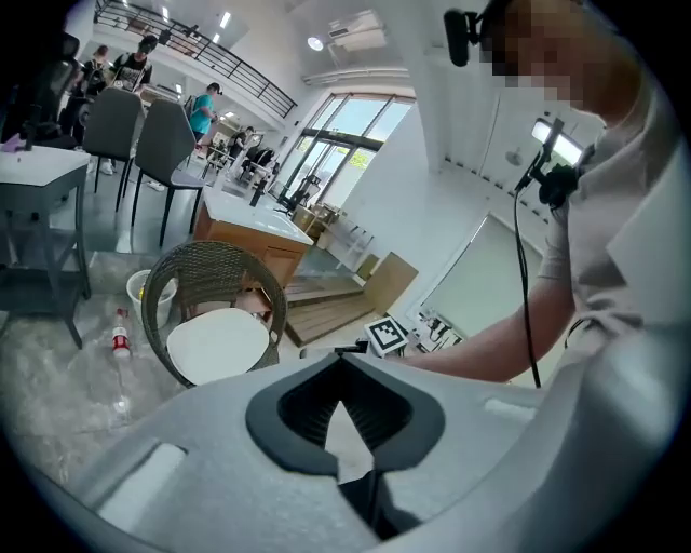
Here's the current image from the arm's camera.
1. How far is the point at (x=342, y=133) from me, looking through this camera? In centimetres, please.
401 cm.
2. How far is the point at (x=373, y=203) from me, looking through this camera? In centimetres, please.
315 cm.
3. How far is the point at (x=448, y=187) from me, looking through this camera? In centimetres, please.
247 cm.
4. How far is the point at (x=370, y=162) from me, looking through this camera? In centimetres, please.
319 cm.
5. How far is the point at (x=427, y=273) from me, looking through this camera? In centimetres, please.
267 cm.
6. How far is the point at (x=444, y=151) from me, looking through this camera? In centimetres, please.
214 cm.
